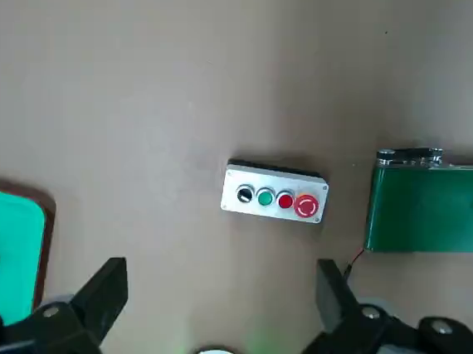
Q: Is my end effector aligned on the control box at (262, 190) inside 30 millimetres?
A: no
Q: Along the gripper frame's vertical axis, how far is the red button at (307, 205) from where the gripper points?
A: 66 millimetres down
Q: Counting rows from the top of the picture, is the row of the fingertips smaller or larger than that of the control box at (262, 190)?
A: larger
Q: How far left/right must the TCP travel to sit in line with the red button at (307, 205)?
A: 107 millimetres right
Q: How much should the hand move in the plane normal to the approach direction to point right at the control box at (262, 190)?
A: 37 millimetres right; 45 millimetres down
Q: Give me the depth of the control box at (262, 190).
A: 519 millimetres
